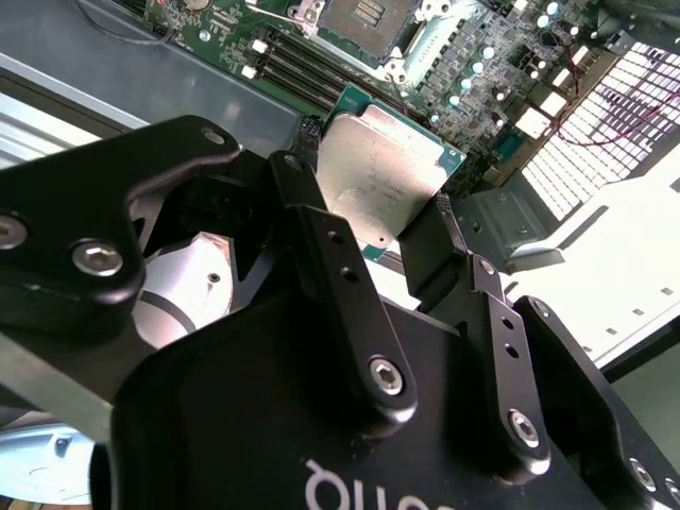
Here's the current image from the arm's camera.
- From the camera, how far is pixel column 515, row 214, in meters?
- Roughly 0.296 m from the viewpoint.
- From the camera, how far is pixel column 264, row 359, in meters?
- Its depth is about 0.070 m.
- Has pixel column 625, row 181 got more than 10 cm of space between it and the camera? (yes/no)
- Yes
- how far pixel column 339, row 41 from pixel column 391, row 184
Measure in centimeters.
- About 20.9 cm apart.
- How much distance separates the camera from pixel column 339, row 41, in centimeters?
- Depth: 31.6 cm.
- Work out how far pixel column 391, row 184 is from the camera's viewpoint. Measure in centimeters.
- Looks like 15.6 cm.
